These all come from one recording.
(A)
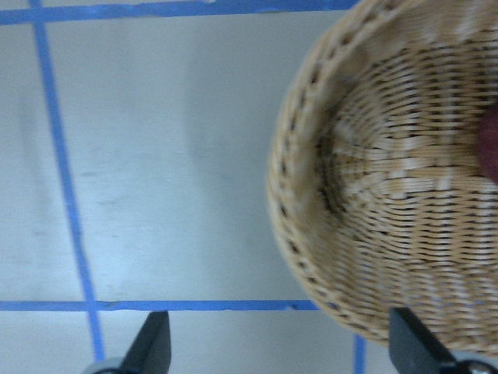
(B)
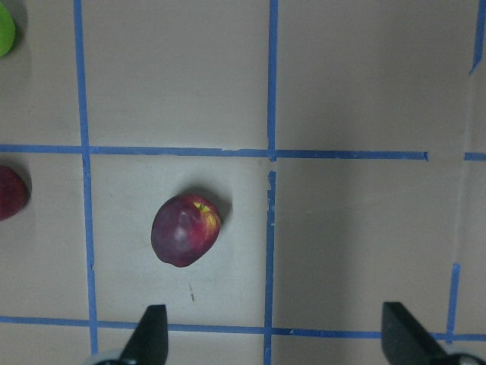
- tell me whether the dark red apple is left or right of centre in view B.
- left
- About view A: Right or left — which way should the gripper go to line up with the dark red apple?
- right
